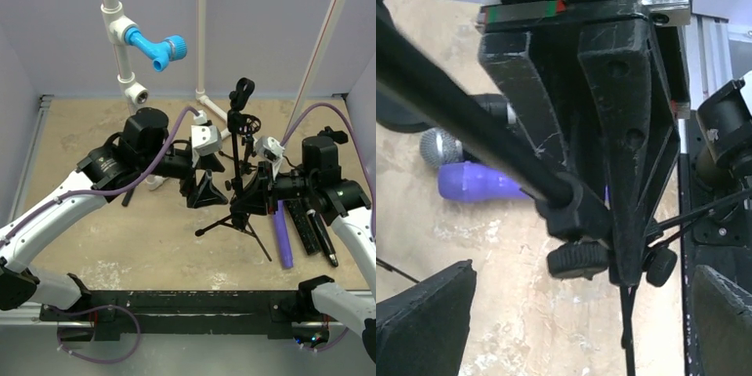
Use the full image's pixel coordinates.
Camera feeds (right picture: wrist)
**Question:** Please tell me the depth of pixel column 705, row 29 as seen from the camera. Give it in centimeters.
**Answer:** The depth is 67.2 centimeters.

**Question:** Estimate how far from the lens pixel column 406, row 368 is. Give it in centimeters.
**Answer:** 9.6 centimeters from the camera.

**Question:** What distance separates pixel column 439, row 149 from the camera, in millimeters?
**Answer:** Somewhere near 501 millimeters.

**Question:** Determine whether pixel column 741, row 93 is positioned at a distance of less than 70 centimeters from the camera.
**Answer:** yep

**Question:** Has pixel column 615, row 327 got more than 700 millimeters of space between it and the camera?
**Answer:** nope

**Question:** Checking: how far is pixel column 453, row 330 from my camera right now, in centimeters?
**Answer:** Close to 12.4 centimeters.

